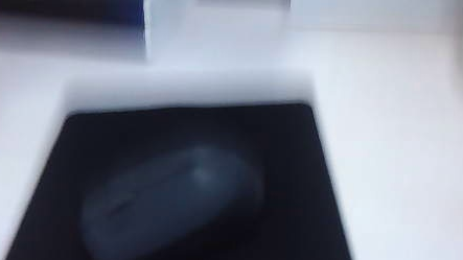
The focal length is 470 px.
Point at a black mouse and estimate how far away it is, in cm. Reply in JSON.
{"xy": [184, 197], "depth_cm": 23.5}
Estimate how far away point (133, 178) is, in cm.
24.4
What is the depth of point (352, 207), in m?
0.265
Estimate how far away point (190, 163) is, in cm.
24.3
